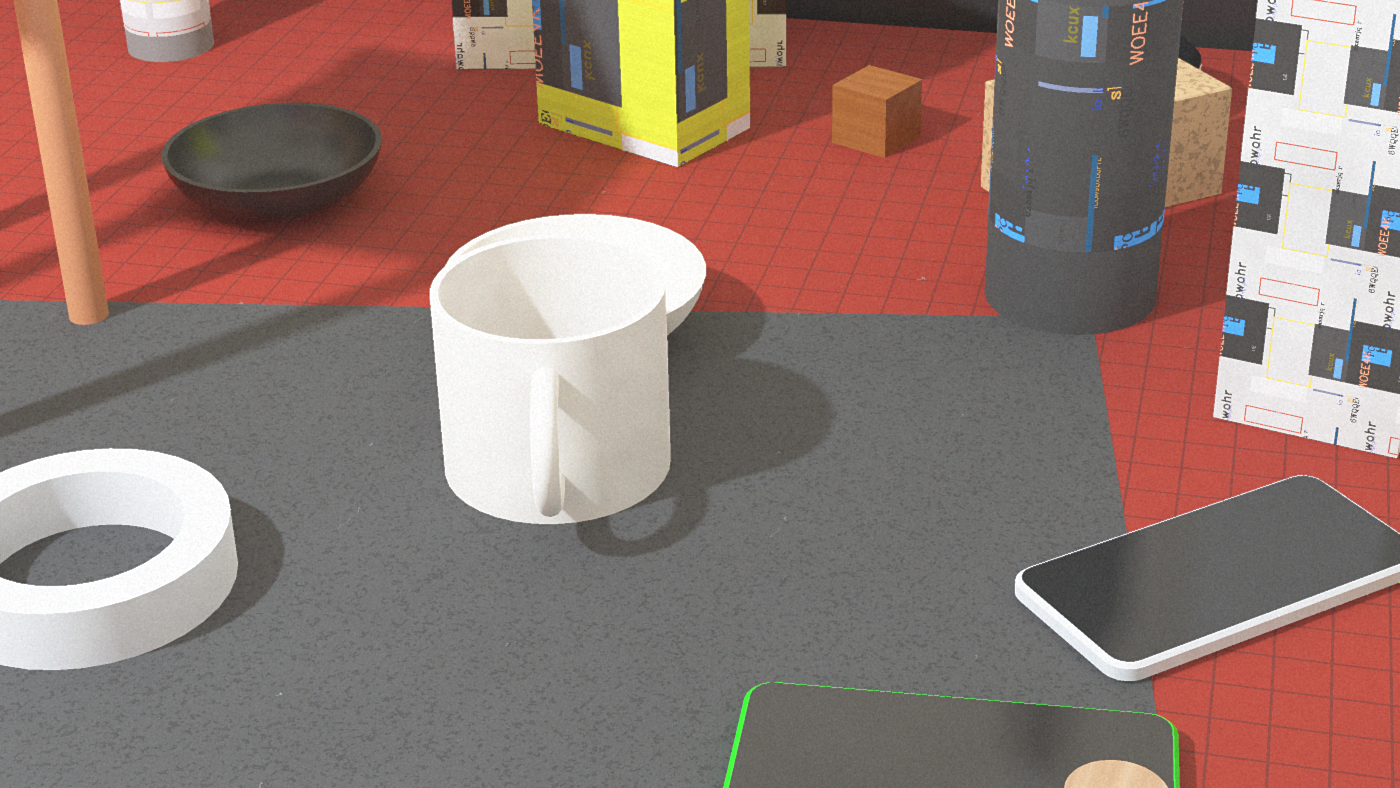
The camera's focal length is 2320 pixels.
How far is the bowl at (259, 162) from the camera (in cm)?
115.5
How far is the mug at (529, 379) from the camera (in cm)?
88.1
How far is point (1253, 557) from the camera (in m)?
0.842
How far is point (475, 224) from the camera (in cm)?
111.3
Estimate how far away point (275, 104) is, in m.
1.170
